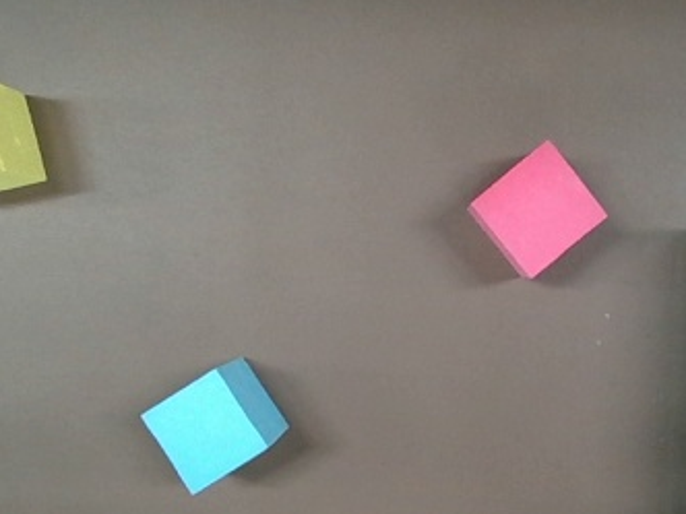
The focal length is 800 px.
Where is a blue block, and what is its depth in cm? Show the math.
Position in the image: (211, 428)
Opposite edges: (167, 455), (265, 393)
Size in the image = √((265 − 167)² + (455 − 393)²) = 116 px
Real size ≈ 7.4 cm
Depth = focal length × real size ÷ size in the image = 800 × 7.4 ÷ 116 = 51.0 cm
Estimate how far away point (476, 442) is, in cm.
55.7
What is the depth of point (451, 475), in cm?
56.0
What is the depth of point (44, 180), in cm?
54.3
